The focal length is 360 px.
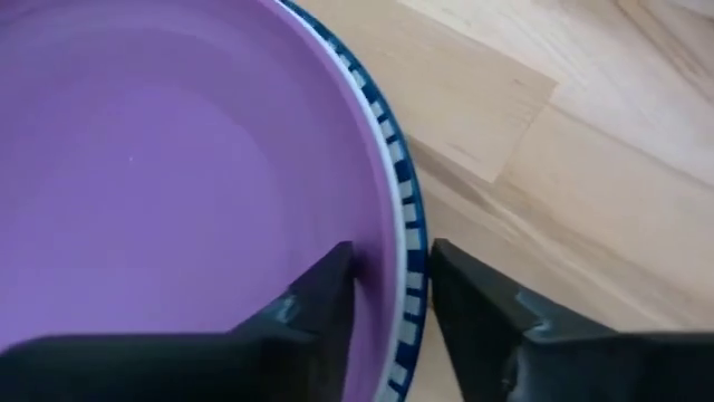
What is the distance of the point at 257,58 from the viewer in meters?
0.133

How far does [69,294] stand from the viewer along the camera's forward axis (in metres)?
0.143

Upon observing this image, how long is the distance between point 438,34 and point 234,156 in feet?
0.301

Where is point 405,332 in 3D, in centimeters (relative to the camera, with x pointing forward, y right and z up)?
(10.2, 1.4, -3.7)

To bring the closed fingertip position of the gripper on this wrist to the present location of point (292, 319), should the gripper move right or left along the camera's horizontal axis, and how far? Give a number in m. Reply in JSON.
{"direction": "left", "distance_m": 0.021}

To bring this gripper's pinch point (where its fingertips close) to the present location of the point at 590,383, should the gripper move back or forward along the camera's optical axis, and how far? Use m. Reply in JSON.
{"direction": "back", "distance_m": 0.066}

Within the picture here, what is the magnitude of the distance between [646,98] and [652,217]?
0.042m

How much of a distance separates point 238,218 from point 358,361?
0.068 meters

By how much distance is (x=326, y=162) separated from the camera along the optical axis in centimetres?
12.6

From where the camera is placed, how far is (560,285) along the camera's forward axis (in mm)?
122

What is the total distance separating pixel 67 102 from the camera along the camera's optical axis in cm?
15.1

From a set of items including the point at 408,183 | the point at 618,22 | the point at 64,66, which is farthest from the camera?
the point at 64,66

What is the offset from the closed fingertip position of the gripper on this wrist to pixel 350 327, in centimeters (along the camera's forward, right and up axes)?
(-1.5, -1.2, -1.4)

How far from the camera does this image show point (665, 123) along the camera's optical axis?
0.405 feet

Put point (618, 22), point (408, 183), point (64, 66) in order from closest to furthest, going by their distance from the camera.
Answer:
point (408, 183) → point (618, 22) → point (64, 66)

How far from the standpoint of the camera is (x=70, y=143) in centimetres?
15.0

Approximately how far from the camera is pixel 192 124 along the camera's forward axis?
5.60 inches

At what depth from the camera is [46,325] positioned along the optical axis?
0.143 m

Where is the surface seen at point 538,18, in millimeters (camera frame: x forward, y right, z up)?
(134, 69, 69)

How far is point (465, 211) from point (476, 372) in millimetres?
65

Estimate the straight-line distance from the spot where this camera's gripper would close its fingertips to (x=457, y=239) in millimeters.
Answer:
32

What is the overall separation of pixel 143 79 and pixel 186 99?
0.84 inches

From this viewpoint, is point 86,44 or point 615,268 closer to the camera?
point 615,268

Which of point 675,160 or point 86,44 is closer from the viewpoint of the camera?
point 675,160

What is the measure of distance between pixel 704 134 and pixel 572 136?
0.136 feet

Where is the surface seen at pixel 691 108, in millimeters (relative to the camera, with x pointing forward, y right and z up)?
(123, 115, 32)
